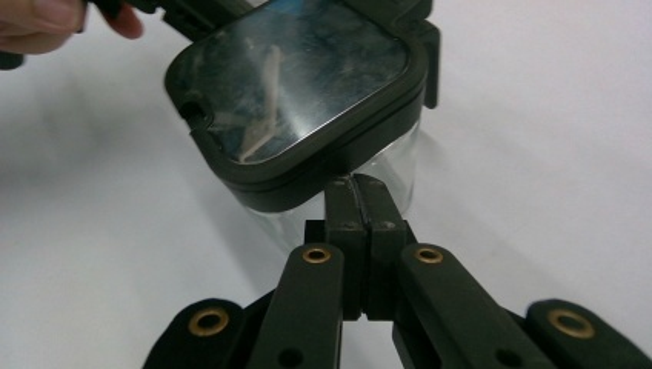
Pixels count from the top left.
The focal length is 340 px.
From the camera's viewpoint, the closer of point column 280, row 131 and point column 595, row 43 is point column 280, row 131.
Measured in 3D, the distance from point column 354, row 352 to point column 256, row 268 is 0.061 m.
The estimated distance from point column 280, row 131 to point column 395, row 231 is 0.045 m.
